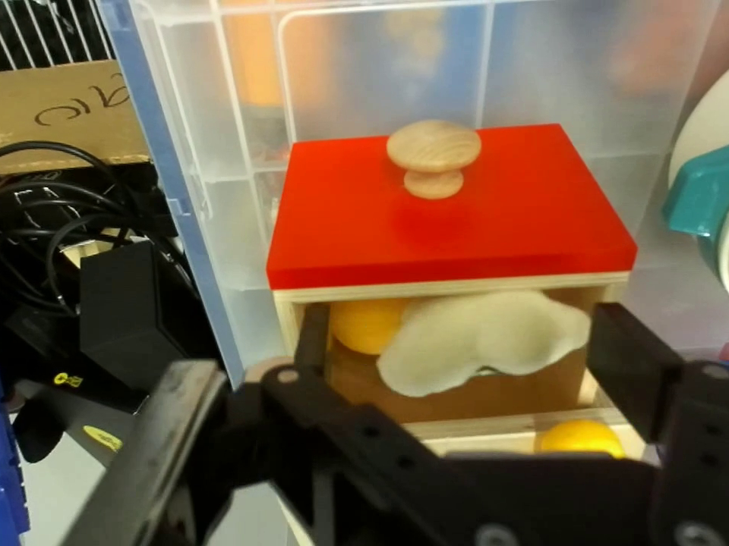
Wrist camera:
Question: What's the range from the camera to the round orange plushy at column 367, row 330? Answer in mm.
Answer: 201

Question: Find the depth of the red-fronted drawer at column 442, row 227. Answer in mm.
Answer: 187

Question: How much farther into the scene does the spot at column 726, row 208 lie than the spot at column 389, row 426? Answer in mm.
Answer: 116

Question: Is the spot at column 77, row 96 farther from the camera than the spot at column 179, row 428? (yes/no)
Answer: yes

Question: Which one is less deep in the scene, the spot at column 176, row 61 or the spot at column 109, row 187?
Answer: spot at column 176, row 61

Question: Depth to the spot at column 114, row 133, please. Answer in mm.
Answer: 443

